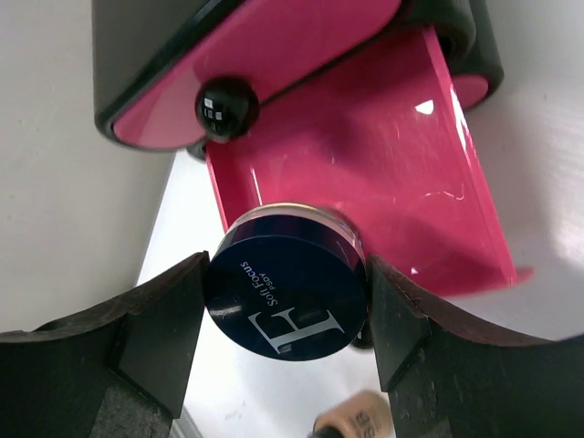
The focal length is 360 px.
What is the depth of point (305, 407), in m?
0.317
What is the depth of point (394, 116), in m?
0.194
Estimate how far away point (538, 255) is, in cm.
21.1
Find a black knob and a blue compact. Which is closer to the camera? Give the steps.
Black knob: at (228, 104), depth ≈ 16.0 cm
Blue compact: at (286, 282), depth ≈ 12.6 cm
Comparison: 12.6 < 16.0
Closer to the camera: blue compact
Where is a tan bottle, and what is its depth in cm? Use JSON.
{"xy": [363, 415], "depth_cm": 24.8}
